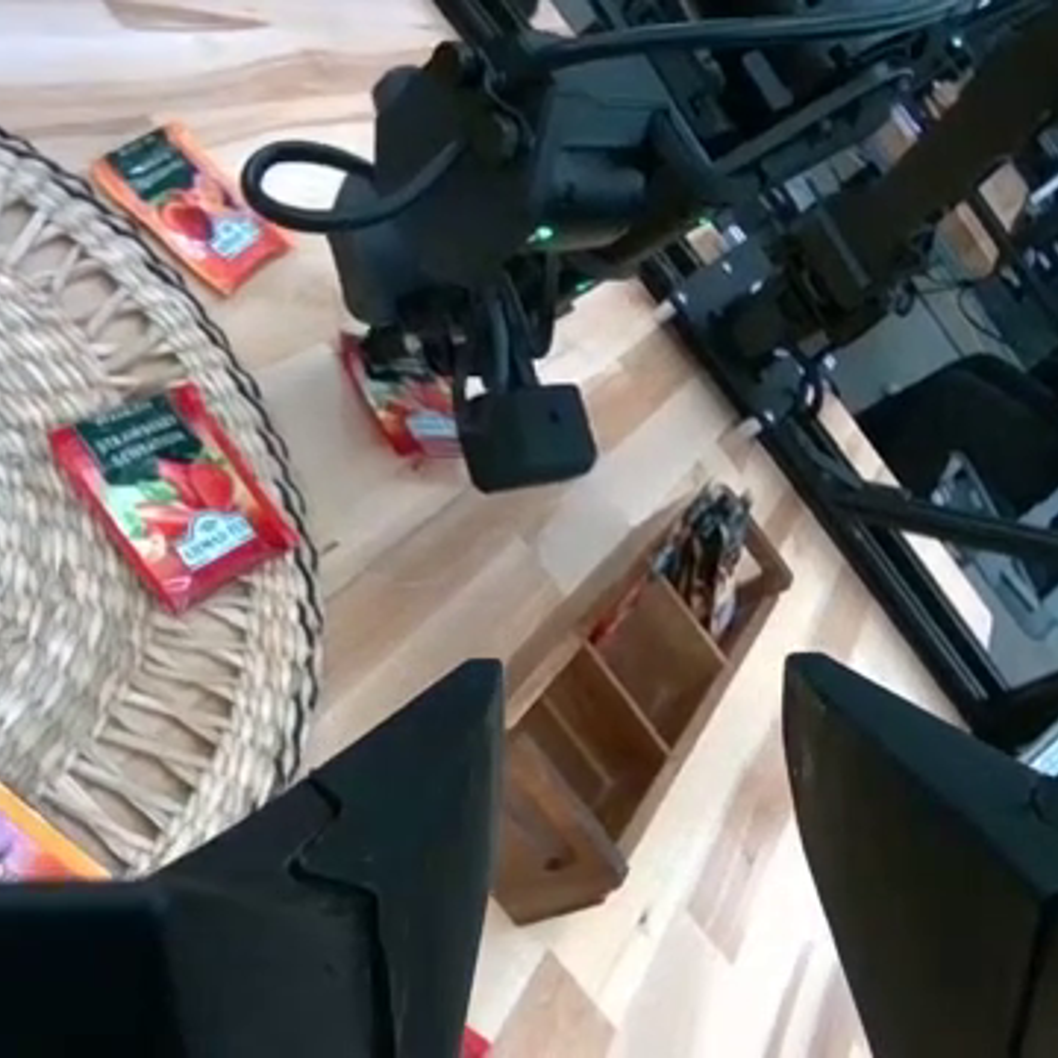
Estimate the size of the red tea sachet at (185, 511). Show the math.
True span ≈ 7.3 cm
Opposite edges: (117, 410), (230, 578)
Span in the image = √((230 - 117)² + (578 - 410)²) = 202 px
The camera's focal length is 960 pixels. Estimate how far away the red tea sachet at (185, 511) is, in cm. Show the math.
Depth = focal length × true span / span in the image = 960 × 7.3 / 202 = 34.7 cm
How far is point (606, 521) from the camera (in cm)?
54.4
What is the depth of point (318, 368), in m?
0.44
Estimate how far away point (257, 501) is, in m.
0.37
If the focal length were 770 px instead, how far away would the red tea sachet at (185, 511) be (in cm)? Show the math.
Depth = focal length × true span / span in the image = 770 × 7.3 / 202 = 27.8 cm
